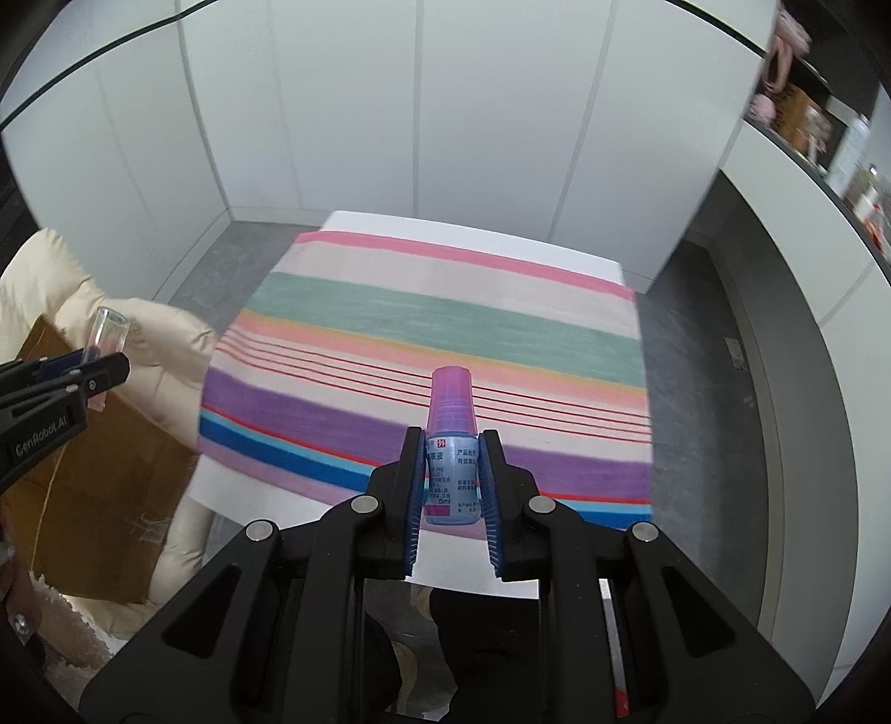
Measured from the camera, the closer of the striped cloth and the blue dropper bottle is the blue dropper bottle.
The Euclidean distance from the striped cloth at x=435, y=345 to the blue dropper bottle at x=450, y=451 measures 33.9cm.
